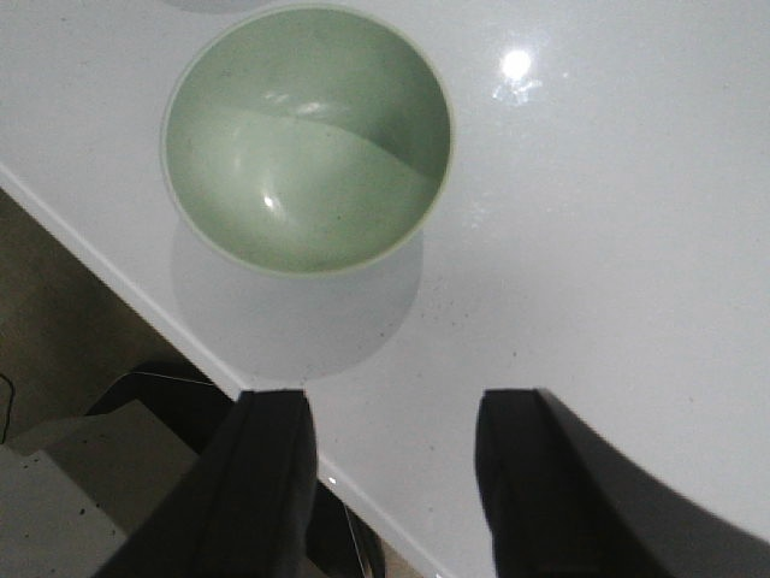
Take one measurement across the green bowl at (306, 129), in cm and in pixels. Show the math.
Actual size ≈ 13.2 cm
Opposite edges: (164, 140), (449, 140)
Size in pixels = 449 - 164 = 285 px
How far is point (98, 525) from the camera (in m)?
0.655
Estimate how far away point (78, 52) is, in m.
0.358
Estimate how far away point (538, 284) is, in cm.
32.4
